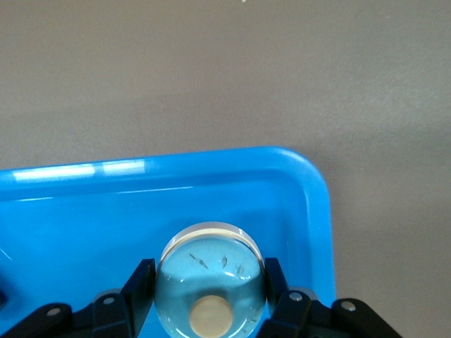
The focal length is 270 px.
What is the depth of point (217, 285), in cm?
12.6
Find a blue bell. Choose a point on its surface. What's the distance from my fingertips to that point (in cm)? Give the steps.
Where the fingertips would meet: at (209, 269), depth ≈ 16.4 cm
Blue bell: at (210, 278), depth ≈ 12.7 cm
Forward = object depth − fingertip depth = 12.7 − 16.4 = -3.7 cm
Right of the fingertips ≈ 0.3 cm
Down from the fingertips ≈ -0.9 cm
Straight-line distance = √(forward² + right² + down²) = √((-3.7)² + 0.3² + (-0.9)²) = 3.8 cm
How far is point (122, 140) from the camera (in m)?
0.20
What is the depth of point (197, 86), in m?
0.20
